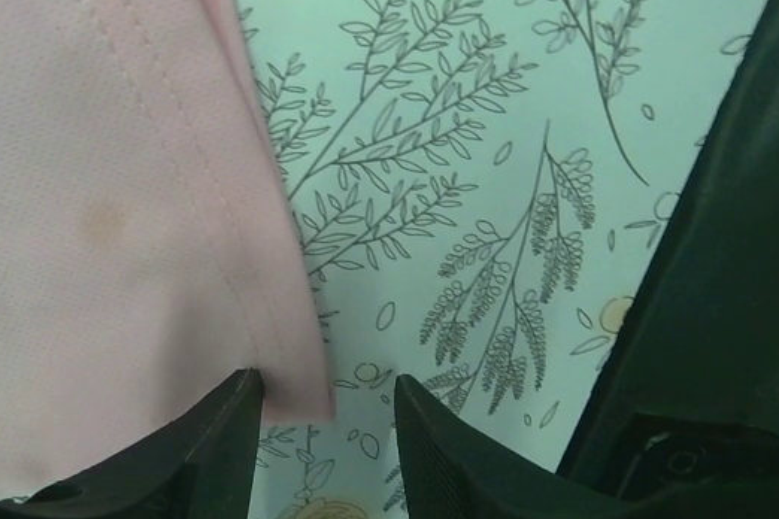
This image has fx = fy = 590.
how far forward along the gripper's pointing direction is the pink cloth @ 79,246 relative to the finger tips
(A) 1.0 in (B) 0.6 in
(B)

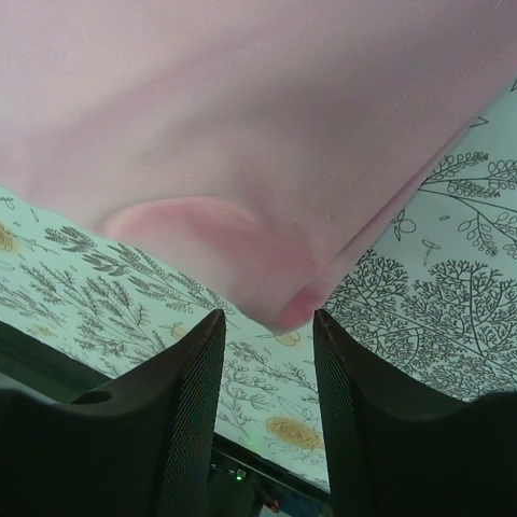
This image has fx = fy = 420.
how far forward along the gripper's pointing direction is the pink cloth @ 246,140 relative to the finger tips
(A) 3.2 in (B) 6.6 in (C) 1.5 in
(C)

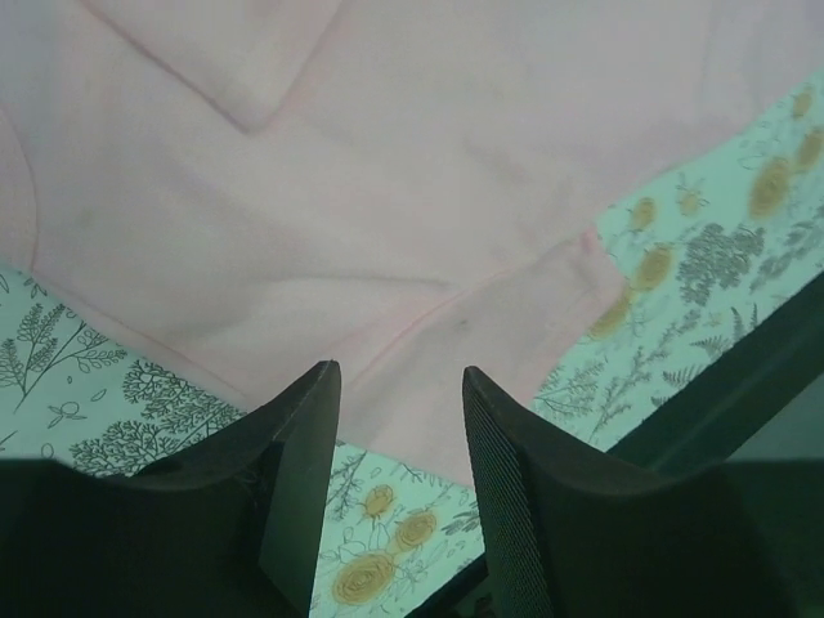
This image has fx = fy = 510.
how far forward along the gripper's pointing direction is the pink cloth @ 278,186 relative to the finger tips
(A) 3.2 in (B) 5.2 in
(A)

